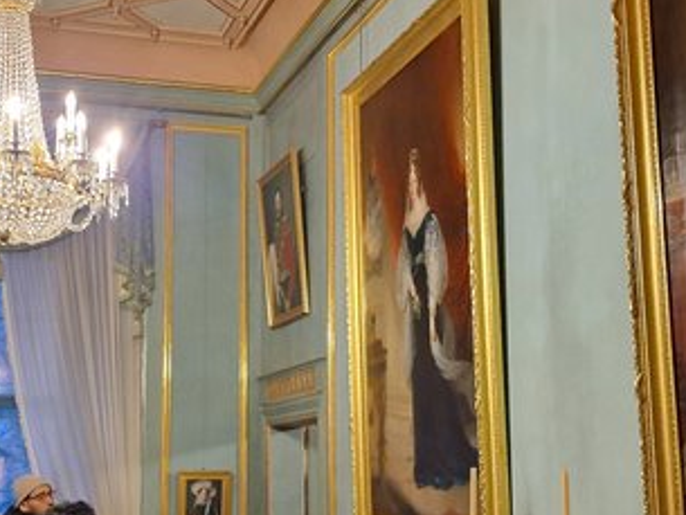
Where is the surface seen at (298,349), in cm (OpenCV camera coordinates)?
(-34, 69, 837)

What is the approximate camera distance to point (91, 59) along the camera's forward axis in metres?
9.46

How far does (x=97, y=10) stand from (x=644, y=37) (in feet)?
19.0

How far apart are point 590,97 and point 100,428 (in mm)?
5552

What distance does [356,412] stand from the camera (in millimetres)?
6760

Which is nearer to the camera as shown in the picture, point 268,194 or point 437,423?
point 437,423

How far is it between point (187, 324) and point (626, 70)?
18.8 ft

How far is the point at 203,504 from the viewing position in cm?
901

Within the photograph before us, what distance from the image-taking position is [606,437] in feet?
14.6

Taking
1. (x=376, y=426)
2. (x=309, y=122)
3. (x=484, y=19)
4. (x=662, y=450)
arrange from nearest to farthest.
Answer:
1. (x=662, y=450)
2. (x=484, y=19)
3. (x=376, y=426)
4. (x=309, y=122)

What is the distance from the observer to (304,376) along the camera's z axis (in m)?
8.08

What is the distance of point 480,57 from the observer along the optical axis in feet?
18.0

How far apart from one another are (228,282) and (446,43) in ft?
13.8

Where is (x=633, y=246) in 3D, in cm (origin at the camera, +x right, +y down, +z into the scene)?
(105, -4, 419)

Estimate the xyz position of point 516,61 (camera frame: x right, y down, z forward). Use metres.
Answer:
(0.80, -0.90, 5.34)

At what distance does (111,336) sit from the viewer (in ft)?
30.0

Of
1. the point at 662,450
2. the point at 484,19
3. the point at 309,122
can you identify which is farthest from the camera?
the point at 309,122

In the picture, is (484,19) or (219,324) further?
(219,324)

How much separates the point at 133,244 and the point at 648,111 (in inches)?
230

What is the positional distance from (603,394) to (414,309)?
174cm

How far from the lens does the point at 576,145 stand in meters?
4.79

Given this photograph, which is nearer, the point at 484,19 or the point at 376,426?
the point at 484,19

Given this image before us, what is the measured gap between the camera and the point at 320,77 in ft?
27.2
